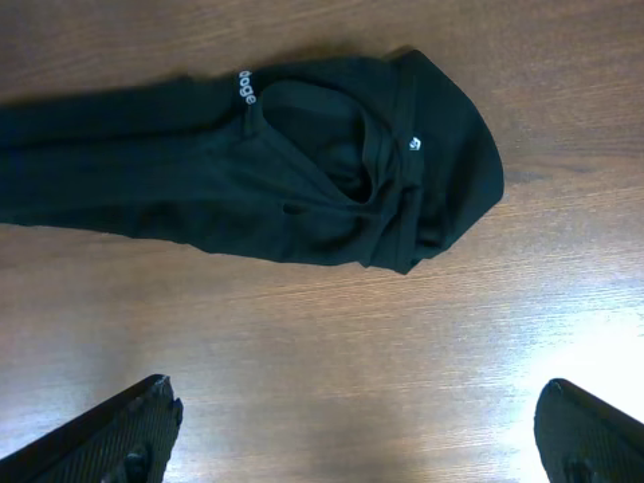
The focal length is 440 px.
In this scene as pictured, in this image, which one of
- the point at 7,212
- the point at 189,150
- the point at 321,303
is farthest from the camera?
the point at 7,212

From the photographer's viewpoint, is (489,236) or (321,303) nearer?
(489,236)

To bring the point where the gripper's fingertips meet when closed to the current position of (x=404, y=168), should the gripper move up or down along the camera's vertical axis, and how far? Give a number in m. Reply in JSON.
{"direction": "up", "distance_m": 0.097}

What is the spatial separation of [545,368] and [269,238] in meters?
0.281

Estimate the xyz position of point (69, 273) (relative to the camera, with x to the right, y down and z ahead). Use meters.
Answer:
(-0.258, 0.032, 0.465)

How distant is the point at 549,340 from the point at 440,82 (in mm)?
251

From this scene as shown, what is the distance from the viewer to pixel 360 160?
14.09 inches

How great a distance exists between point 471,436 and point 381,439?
0.086 m

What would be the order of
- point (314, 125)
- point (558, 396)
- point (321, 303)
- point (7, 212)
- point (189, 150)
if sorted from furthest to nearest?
point (7, 212)
point (321, 303)
point (189, 150)
point (314, 125)
point (558, 396)

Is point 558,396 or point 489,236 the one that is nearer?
point 558,396

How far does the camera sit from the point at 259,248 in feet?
1.340

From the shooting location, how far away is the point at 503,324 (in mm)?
388

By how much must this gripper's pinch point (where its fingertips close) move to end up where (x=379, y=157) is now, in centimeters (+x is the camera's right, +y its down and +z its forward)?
(4.0, -10.3, 25.8)

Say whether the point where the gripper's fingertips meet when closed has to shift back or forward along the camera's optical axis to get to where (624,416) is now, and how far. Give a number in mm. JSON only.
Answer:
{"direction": "back", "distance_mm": 25}

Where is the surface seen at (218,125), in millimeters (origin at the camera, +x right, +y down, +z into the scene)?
(-90, -102, 388)

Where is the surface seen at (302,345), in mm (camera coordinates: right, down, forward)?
(-18, 101, 426)

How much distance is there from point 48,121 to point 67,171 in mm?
57

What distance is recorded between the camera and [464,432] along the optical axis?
1.325 feet

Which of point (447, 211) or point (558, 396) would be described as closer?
point (558, 396)

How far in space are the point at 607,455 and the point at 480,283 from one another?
1.108 feet

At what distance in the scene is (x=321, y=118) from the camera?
361mm

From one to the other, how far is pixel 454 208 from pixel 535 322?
0.131 metres

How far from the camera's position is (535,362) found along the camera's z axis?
386mm

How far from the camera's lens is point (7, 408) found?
494 mm

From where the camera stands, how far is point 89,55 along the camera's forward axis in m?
0.441

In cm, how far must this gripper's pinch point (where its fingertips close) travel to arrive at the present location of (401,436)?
36.3

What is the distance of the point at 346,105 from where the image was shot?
1.145 ft
